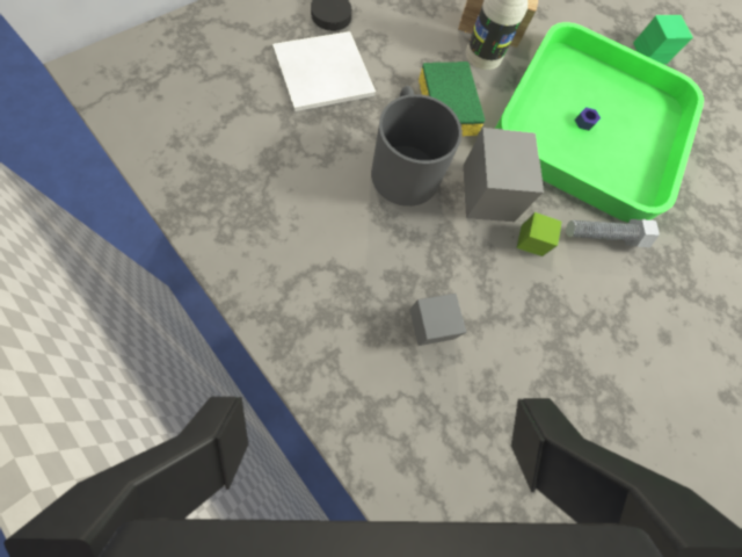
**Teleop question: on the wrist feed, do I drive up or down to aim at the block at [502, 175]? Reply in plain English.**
Pointing the TCP at the block at [502, 175] means moving it in the image up.

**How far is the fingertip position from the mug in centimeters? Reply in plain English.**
The gap from the gripper tips to the mug is around 39.9 cm.

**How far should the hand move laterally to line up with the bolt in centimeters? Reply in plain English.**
The TCP must translate sideways to align with the bolt, by 29.0 cm right.

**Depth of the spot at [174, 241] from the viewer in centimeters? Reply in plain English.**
The distance between the lens and the spot at [174, 241] is 40.5 cm.

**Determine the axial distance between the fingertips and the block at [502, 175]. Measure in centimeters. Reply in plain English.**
The remaining forward travel before the fingers are even with the block at [502, 175] is 30.7 cm.

